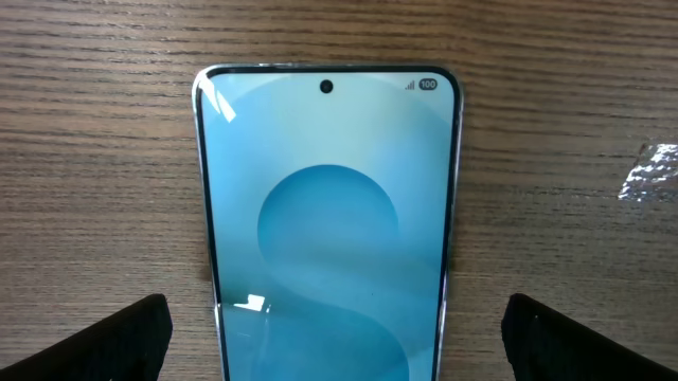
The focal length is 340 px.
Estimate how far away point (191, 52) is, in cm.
9.6
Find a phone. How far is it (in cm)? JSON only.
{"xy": [328, 139], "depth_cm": 9.4}
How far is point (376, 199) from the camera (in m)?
0.100
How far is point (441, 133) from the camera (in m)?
0.096
